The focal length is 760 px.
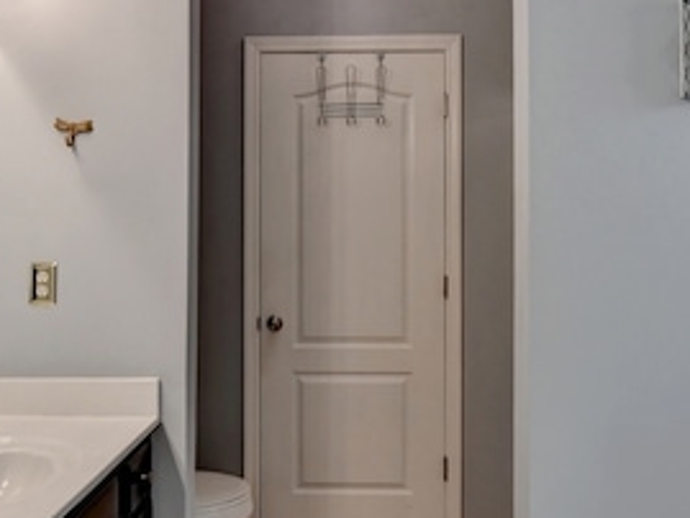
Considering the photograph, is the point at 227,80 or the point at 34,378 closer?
the point at 34,378

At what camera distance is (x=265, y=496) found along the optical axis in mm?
3266

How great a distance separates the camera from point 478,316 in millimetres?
3298

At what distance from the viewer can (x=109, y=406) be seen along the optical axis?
6.75 feet

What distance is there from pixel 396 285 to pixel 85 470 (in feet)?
6.23

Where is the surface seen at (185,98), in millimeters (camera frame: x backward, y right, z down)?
(-2089, -457, -455)

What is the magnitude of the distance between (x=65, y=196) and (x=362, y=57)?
1602 millimetres

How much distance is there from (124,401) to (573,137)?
4.38 ft

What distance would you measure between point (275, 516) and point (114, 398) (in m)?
1.44

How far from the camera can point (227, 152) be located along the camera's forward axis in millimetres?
3214

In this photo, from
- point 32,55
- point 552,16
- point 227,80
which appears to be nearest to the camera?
point 552,16

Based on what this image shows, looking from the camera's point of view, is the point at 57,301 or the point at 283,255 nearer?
the point at 57,301

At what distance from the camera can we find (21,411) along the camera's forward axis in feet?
6.68

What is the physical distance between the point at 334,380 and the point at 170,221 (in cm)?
142

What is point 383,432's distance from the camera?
3.31 m

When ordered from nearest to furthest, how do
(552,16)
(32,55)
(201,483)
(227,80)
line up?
(552,16)
(32,55)
(201,483)
(227,80)

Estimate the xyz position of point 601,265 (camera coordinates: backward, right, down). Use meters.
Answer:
(-1.73, 0.54, 0.01)

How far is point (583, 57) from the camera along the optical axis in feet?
5.64

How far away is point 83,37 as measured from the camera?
6.77 ft

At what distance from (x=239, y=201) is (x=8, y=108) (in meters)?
1.28

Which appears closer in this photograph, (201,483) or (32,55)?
(32,55)

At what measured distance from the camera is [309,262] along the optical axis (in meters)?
3.26

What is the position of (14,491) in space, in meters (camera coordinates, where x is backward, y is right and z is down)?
(-1.70, -0.78, 0.54)
